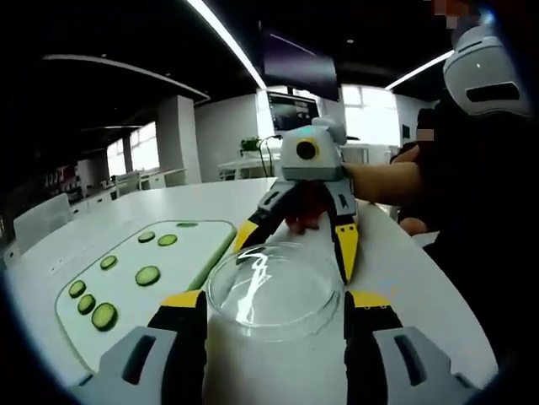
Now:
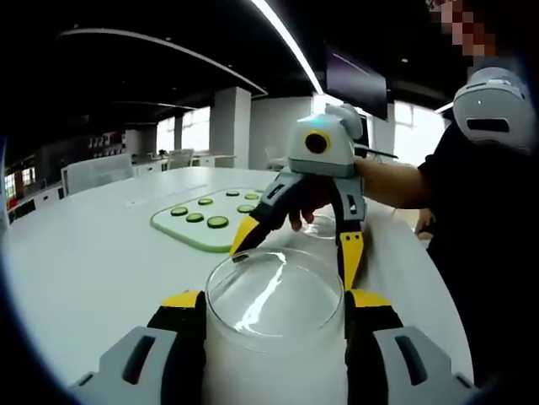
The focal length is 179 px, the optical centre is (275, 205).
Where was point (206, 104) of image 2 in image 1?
[151, 119]
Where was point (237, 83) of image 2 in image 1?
[178, 92]
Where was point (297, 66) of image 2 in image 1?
[238, 64]
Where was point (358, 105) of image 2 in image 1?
[304, 89]
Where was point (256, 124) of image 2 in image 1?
[202, 132]
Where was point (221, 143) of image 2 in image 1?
[171, 158]
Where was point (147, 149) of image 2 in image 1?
[101, 177]
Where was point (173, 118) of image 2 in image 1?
[120, 140]
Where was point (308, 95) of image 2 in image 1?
[252, 93]
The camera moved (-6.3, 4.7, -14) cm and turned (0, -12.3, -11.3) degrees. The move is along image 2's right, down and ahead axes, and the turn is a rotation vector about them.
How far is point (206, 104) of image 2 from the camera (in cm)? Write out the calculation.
In image 1: (151, 119)
Lens distortion: too large to triangulate
Estimated depth: about 465.0 cm
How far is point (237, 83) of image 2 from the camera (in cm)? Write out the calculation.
In image 1: (178, 92)
Lens distortion: too large to triangulate
Estimated depth: about 375.3 cm
